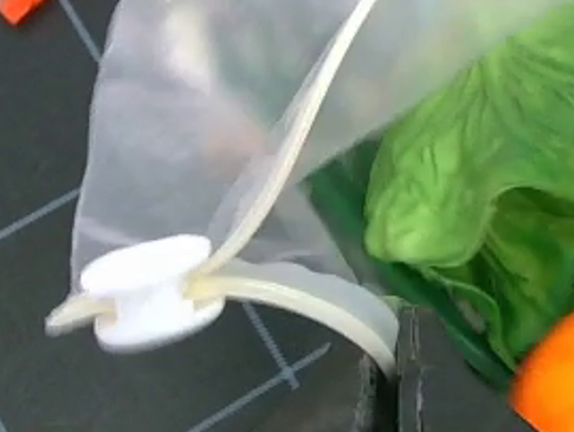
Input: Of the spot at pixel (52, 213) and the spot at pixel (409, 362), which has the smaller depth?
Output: The spot at pixel (409, 362).
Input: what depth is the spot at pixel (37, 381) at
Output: 34.2 cm.
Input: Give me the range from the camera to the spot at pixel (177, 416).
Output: 33.8 cm.
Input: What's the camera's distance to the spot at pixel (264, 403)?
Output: 33.7 cm.
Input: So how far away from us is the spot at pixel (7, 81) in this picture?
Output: 36.6 cm.
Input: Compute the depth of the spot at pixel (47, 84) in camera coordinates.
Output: 36.6 cm.
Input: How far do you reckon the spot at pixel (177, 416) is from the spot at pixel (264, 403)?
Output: 3.4 cm.
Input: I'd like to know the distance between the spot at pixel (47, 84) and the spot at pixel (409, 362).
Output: 29.1 cm.
